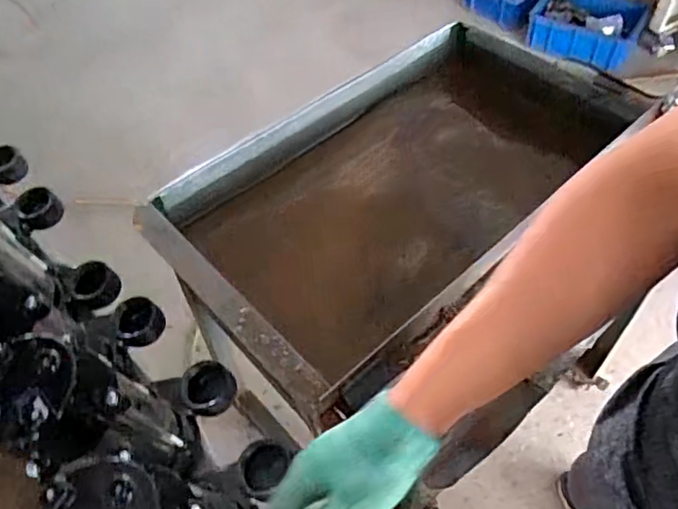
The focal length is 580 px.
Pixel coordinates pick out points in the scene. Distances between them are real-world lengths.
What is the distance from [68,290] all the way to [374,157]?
571 millimetres

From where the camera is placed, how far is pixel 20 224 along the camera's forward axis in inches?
31.02

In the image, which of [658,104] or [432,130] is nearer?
[658,104]

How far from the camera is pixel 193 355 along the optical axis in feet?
5.34

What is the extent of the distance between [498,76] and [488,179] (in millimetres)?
193

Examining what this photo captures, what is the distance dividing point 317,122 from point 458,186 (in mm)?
292

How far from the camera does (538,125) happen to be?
104.3cm

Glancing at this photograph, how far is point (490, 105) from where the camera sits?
3.494 feet

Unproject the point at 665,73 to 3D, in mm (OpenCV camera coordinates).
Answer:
(1286, -713, 2233)

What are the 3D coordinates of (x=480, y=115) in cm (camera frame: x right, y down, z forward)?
(26.3, -25.8, 106.7)

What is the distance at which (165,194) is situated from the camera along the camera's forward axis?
870 mm

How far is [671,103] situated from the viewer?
88.4 cm

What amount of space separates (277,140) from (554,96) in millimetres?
496

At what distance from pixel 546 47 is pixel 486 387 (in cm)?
225.2

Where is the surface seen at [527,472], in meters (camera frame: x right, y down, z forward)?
(0.436, 0.504, 1.328)

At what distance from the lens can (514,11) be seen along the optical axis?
2.38 meters

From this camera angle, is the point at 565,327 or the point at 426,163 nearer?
the point at 565,327

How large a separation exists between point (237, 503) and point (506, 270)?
0.35 meters

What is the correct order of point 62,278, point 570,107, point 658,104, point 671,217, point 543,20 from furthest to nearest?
point 543,20 > point 570,107 > point 658,104 > point 62,278 > point 671,217

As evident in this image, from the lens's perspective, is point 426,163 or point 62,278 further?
point 426,163

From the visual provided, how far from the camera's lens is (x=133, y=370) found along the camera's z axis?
2.196 ft

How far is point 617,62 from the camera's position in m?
2.24

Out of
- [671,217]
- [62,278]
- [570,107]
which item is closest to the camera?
[671,217]
